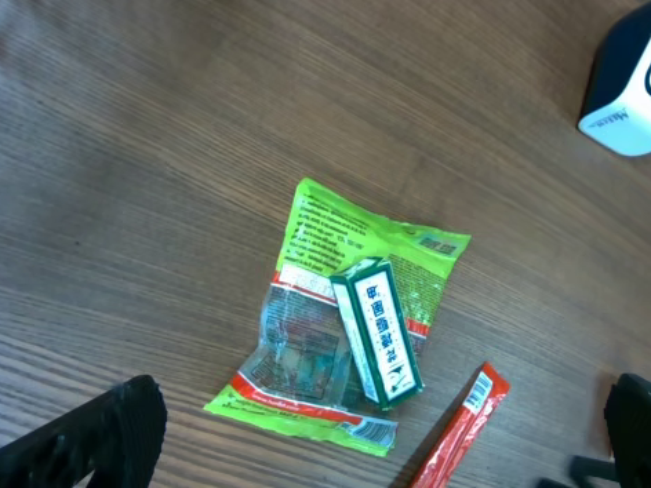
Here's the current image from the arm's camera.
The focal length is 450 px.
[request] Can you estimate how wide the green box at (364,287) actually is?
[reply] About 3.8 centimeters.
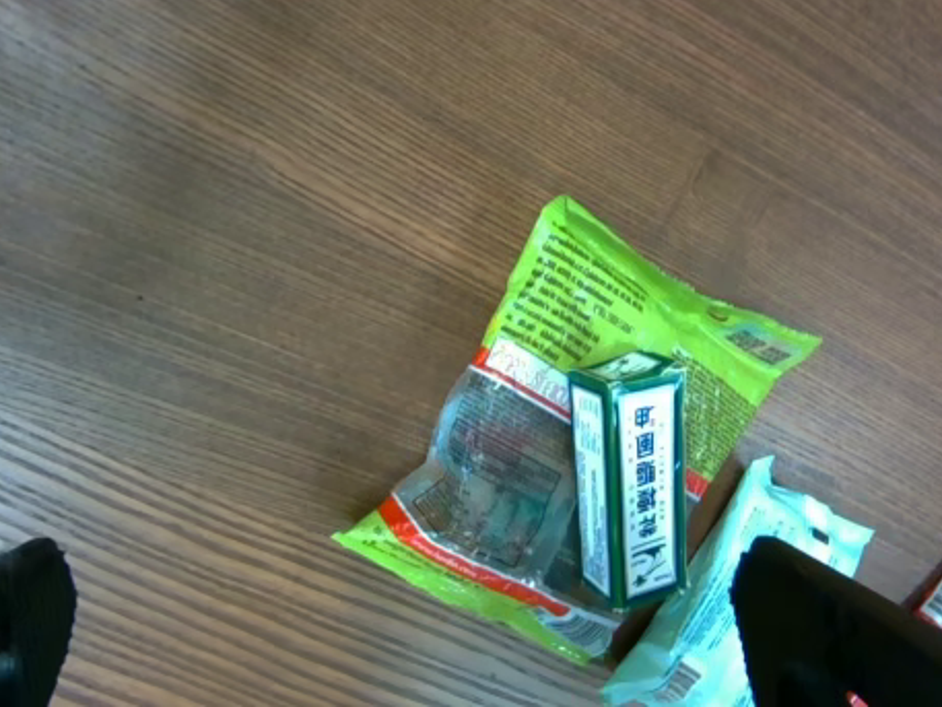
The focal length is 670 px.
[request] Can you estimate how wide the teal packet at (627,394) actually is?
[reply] About 3.9 centimeters.
